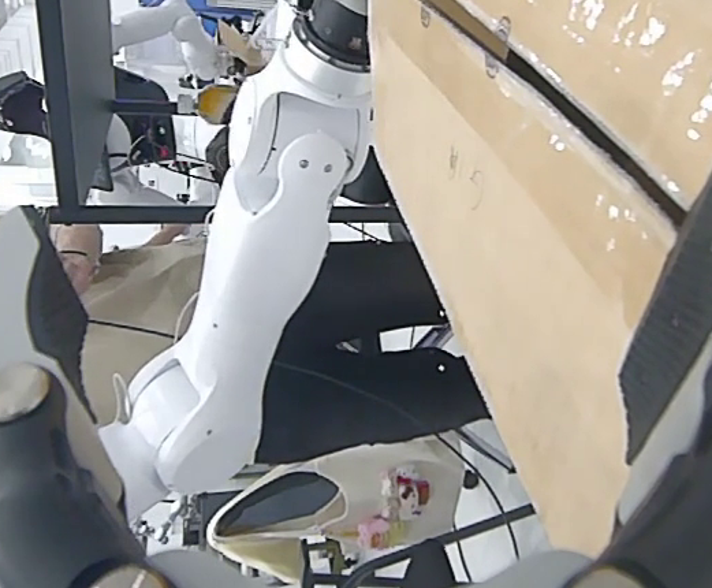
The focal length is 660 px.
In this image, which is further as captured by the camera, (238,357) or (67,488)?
(238,357)

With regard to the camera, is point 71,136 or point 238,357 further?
point 71,136

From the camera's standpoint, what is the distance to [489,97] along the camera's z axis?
0.197 metres

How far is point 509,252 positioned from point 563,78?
0.205 ft

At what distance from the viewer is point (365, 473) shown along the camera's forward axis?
142.6 cm

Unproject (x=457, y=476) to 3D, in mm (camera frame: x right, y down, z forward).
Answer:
(208, 383, 1488)

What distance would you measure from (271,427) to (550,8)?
93.3cm

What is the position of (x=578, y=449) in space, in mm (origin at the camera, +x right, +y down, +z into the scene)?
(55, 40, 175)

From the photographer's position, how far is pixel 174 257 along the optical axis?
3.552 feet

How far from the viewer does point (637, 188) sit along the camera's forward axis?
13.3 centimetres

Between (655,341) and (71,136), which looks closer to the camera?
(655,341)

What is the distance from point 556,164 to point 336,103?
323mm

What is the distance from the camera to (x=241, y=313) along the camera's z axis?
20.95 inches

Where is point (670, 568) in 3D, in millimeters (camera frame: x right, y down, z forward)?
(29, 26, 66)

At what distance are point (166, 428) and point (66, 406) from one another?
0.515 metres

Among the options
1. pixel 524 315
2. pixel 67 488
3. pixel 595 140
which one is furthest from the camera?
pixel 524 315

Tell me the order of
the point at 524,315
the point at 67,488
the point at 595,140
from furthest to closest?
the point at 524,315, the point at 595,140, the point at 67,488

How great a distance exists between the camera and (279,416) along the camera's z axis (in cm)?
103.3

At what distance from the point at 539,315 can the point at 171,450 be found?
44.8cm

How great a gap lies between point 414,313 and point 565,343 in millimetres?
940

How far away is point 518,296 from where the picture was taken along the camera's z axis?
200 millimetres

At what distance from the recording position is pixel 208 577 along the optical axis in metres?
0.069

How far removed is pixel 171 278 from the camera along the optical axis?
3.453ft
